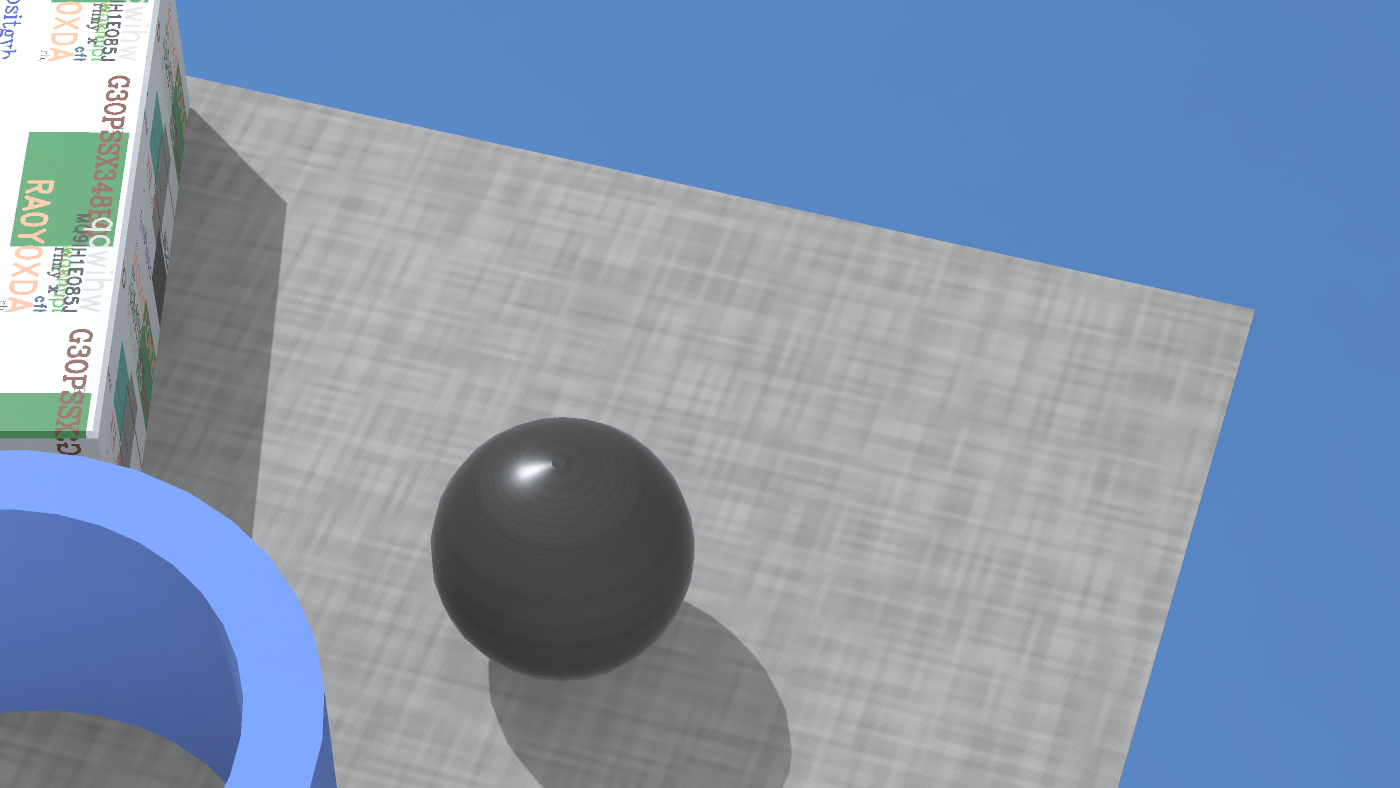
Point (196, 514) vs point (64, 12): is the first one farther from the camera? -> no
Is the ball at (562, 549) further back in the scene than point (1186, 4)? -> no
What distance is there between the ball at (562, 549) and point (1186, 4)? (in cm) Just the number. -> 113.4
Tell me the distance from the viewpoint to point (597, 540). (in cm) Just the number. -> 55.4
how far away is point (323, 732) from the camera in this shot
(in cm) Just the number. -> 51.7
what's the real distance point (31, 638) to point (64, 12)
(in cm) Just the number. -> 11.7
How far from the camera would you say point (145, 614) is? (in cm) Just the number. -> 55.1
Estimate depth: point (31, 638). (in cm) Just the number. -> 56.4
